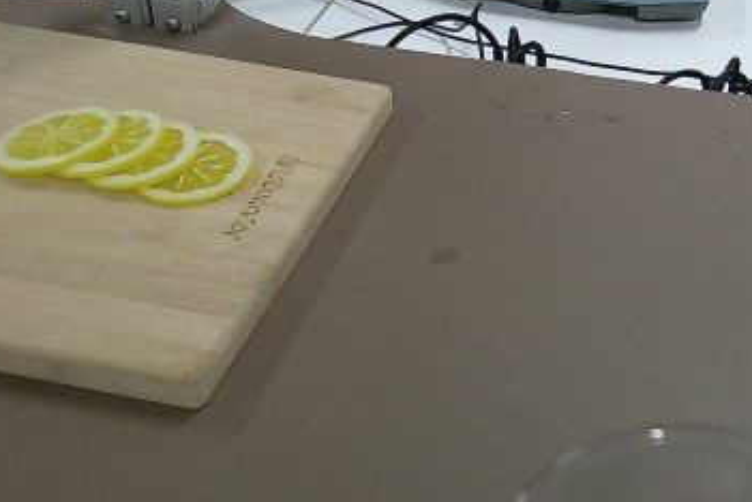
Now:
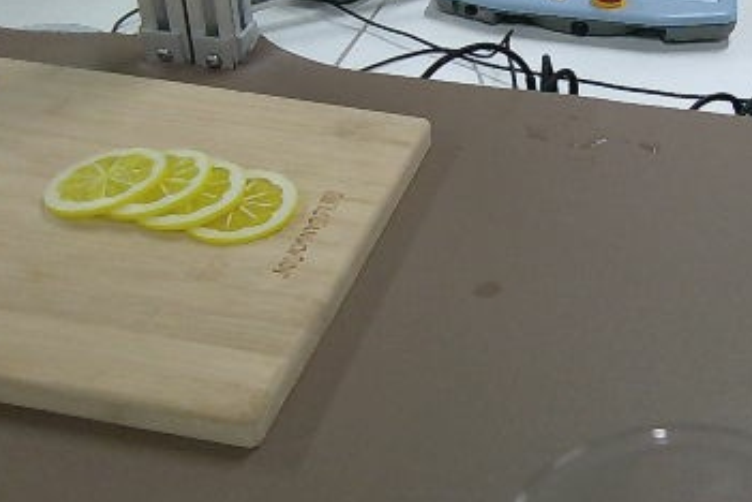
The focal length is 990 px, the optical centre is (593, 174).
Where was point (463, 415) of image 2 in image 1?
[413, 380]
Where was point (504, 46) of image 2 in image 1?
[472, 18]
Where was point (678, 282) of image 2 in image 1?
[636, 252]
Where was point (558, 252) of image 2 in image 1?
[516, 221]
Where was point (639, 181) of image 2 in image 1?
[602, 152]
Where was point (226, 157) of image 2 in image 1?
[179, 119]
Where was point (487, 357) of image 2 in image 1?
[440, 323]
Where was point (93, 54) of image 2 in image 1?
[49, 15]
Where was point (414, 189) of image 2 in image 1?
[373, 156]
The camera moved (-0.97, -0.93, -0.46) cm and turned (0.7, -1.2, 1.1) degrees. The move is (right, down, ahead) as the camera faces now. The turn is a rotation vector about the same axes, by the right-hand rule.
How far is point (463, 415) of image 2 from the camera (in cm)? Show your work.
Same point in image 1: (413, 380)
Lens distortion: small
Without the rotation = (413, 380) rotated by (-0.7, 1.2, -1.1) degrees = (438, 395)
Parallax in x = 438 - 463 = -25 px
Pixels from centre = 438 - 593 = -155 px
Depth = (focal length * move right - pixels from centre * move ahead) / parallax = (990 * (-0.97) - (-155) * (-0.46)) / (-25) = (-960.3 - 71.3) / (-25) = -1031.6 / (-25) = 41.3 cm
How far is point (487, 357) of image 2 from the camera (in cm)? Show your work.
Same point in image 1: (440, 323)
Lens distortion: small
Without the rotation = (440, 323) rotated by (-0.7, 1.2, -1.1) degrees = (464, 338)
Parallax in x = 464 - 487 = -23 px
Pixels from centre = 464 - 593 = -129 px
Depth = (focal length * move right - pixels from centre * move ahead) / parallax = (990 * (-0.97) - (-129) * (-0.46)) / (-23) = (-960.3 - 59.34) / (-23) = -1019.64 / (-23) = 44.3 cm
